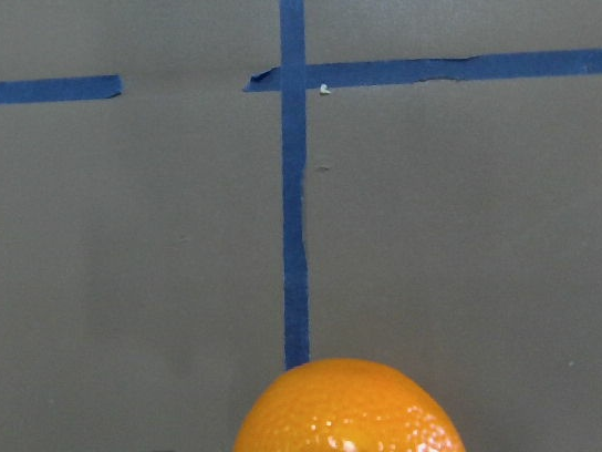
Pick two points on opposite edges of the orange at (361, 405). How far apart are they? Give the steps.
Real span: about 6.0 cm
Edges: (253, 405), (438, 405)
Apparent span = 438 - 253 = 185 px
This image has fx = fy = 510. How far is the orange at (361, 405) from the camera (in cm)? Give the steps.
Distance from the camera = focal length * real span / apparent span = 510 * 6.0 / 185 = 16.5 cm
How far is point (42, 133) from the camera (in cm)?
21.8
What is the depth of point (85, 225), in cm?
21.3
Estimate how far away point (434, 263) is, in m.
0.197
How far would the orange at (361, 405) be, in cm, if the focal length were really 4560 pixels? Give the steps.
Distance from the camera = focal length * real span / apparent span = 4560 * 6.0 / 185 = 147.9 cm
